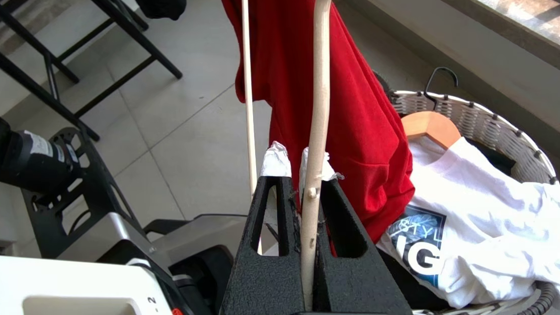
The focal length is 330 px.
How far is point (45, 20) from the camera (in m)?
1.220
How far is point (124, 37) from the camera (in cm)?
144.1
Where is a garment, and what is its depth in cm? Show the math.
Pixel: (488, 234)
Edge pixels: (454, 307), (516, 180)
Apparent span = √((516 - 454)² + (307 - 180)²) = 141 px
Physical span ≈ 18.8 cm
Depth = focal length · physical span / apparent span = 330 · 18.8 / 141 = 44.0 cm
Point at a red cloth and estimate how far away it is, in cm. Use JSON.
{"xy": [367, 148], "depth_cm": 38.6}
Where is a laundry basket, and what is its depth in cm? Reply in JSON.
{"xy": [483, 126], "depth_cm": 52.0}
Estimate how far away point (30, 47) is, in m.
1.250
